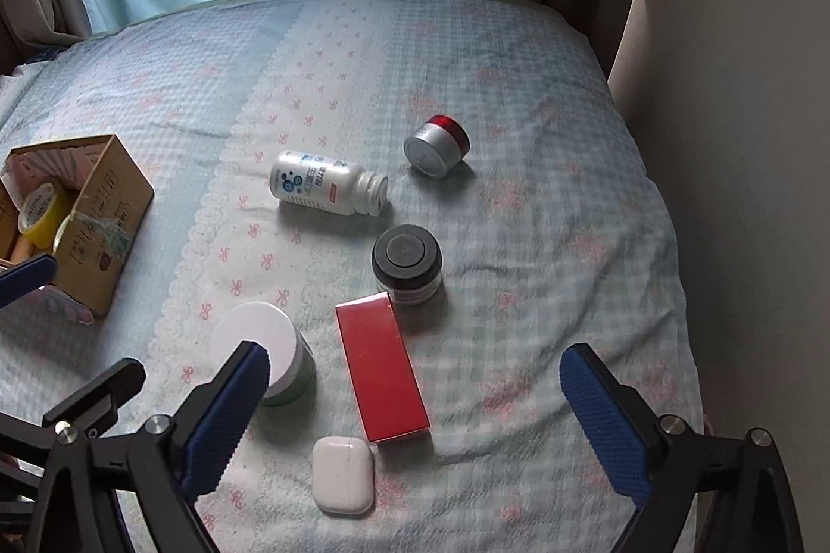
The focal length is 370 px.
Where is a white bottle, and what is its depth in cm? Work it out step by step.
Location: (323, 183)
Opposite edges: (323, 209), (334, 159)
Apparent span = sqrt((334 - 323)**2 + (209 - 159)**2) = 51 px
Actual span ~ 4.6 cm
Distance = focal length * actual span / apparent span = 370 * 4.6 / 51 = 33.4 cm
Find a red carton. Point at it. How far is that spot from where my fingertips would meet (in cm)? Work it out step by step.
Where the fingertips would meet: pixel (415, 346), depth ~ 12.9 cm
Red carton: pixel (393, 411), depth ~ 21.7 cm
Ahead = object depth - fingertip depth = 21.7 - 12.9 = 8.8 cm
Right of the fingertips ~ -1.3 cm
Down from the fingertips ~ 6.9 cm
Straight-line distance = sqrt(ahead**2 + right**2 + down**2) = sqrt(8.8**2 + (-1.3)**2 + 6.9**2) = 11.3 cm
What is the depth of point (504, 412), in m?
0.248
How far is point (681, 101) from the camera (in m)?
0.464
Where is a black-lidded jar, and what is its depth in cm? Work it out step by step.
Location: (406, 253)
Opposite edges: (398, 226), (417, 303)
Apparent span = sqrt((417 - 398)**2 + (303 - 226)**2) = 79 px
Actual span ~ 6.2 cm
Distance = focal length * actual span / apparent span = 370 * 6.2 / 79 = 29.0 cm
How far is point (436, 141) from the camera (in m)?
0.328
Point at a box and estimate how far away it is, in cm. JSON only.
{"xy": [115, 196], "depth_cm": 28.7}
